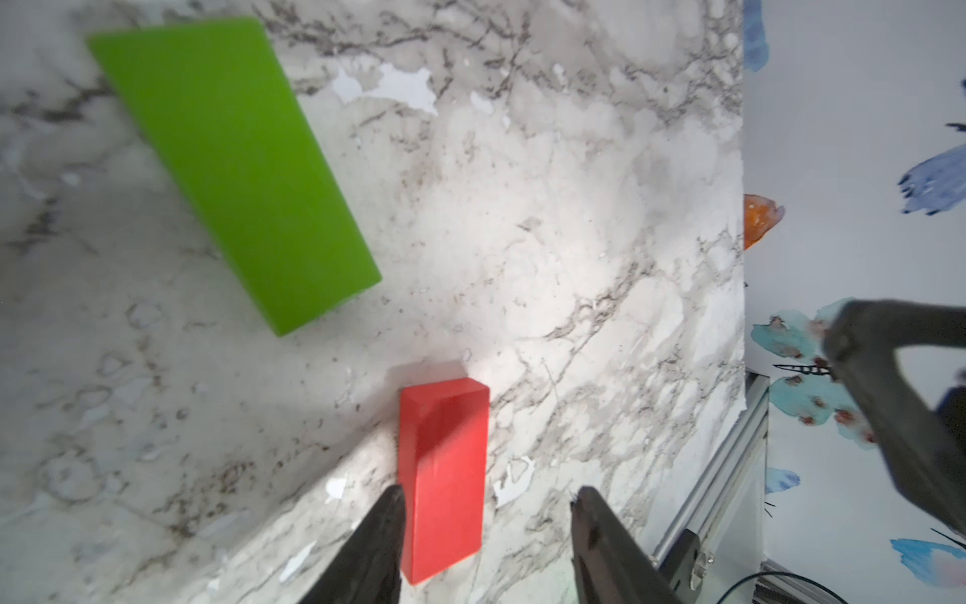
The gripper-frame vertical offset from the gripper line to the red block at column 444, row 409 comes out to 7 millimeters up.
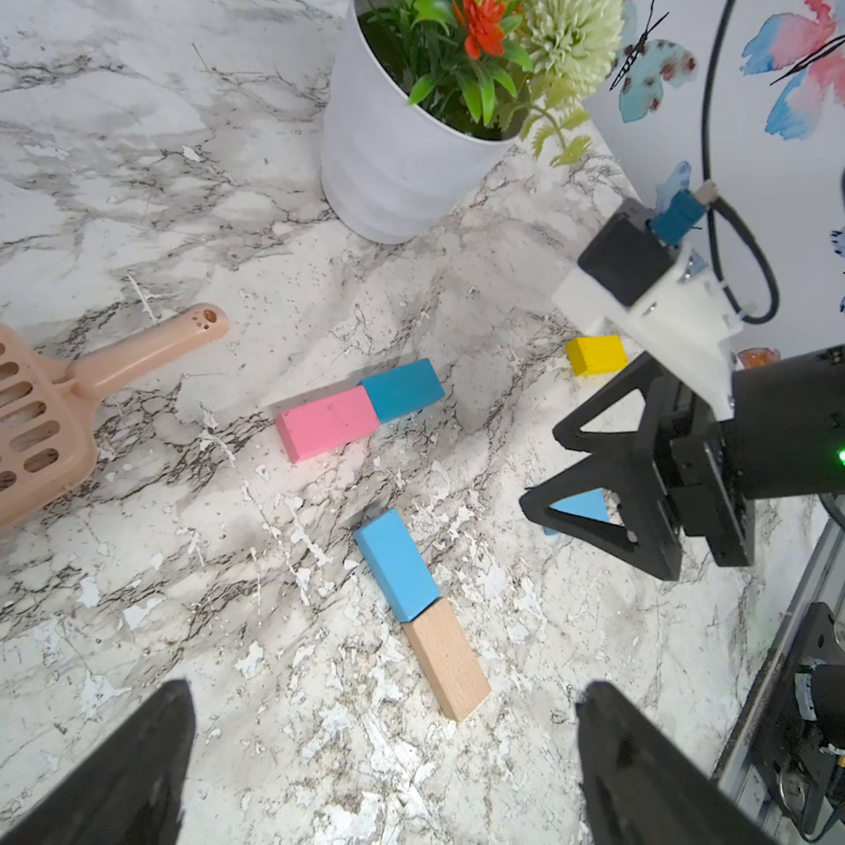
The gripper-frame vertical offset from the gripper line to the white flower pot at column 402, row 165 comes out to 93 millimeters up.
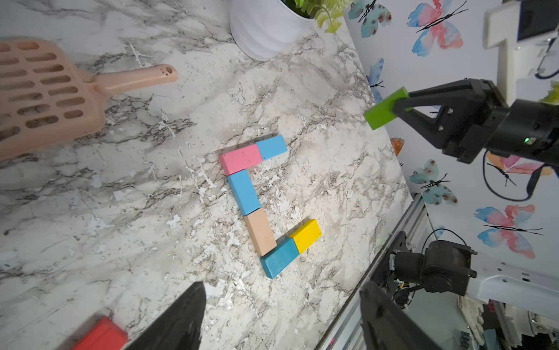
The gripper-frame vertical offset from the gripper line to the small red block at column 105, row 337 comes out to 113 millimeters down.
